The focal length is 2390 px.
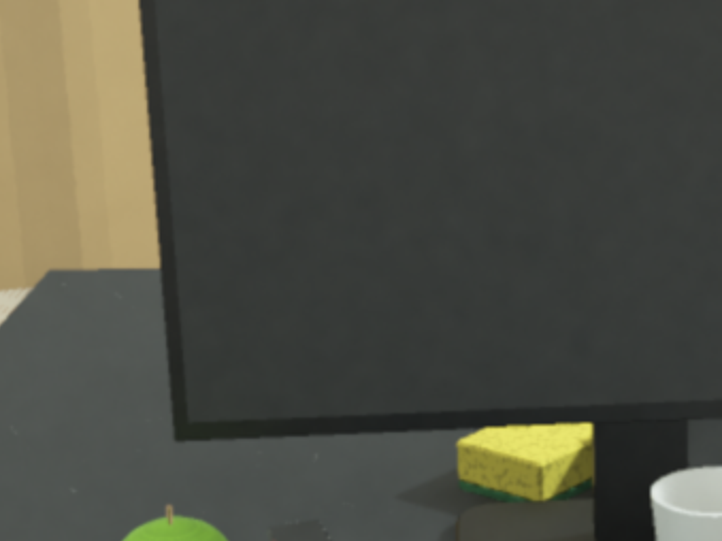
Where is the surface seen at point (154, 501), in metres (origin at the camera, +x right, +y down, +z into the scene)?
(-0.132, 0.148, 1.537)

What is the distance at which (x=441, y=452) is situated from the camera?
62.66 inches

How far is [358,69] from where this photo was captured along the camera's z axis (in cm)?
131.1

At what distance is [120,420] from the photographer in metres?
1.689

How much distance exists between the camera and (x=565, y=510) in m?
1.456

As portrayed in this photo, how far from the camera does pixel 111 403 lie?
5.659 ft

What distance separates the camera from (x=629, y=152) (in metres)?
1.318

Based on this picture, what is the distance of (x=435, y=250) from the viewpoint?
1338 millimetres

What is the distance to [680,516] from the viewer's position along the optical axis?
118.6 centimetres

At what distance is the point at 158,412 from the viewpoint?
5.583 ft

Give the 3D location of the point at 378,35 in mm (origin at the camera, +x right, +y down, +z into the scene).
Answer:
(9, -128, 1305)

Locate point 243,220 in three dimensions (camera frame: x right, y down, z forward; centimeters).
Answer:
(-6.5, -2.8, 133.7)
